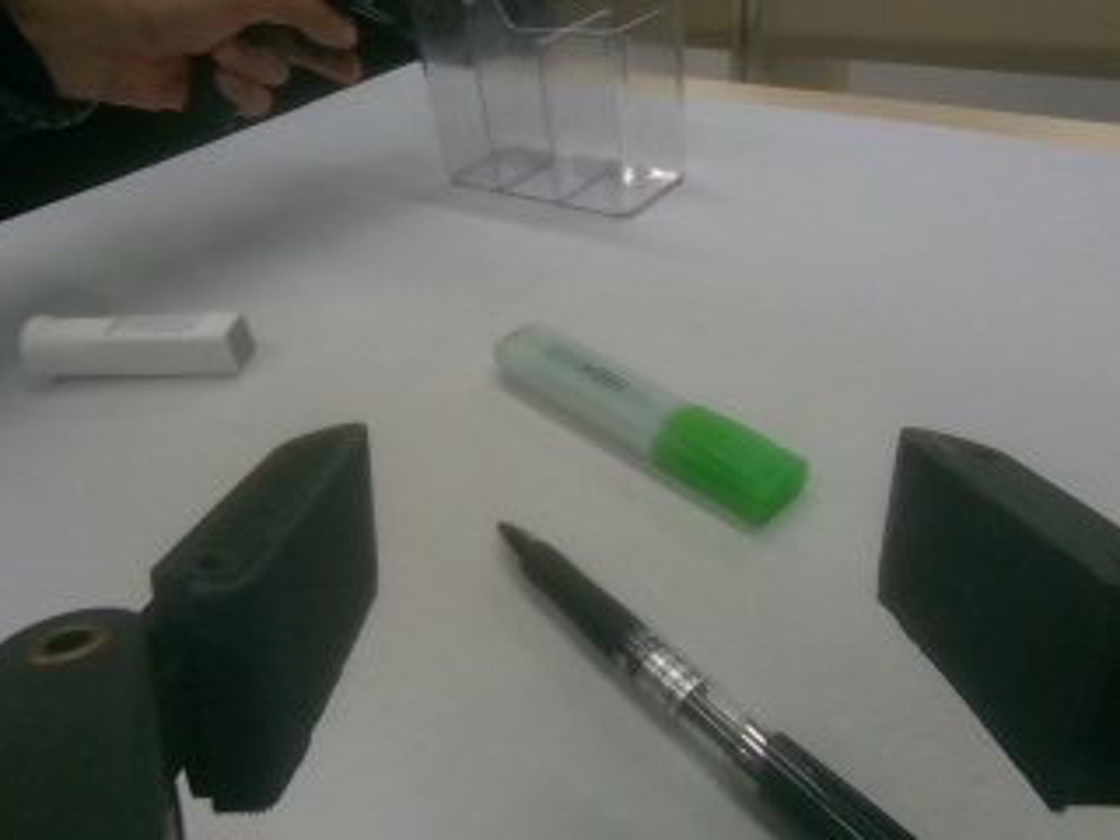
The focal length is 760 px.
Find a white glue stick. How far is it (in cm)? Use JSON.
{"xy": [134, 344], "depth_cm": 30.1}
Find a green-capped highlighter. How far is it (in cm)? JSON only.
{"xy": [691, 442], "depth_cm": 22.4}
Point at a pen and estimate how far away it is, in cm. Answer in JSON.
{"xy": [803, 792], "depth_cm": 14.8}
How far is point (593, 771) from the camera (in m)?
0.167
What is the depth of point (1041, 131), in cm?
45.4
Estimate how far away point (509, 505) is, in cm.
23.3
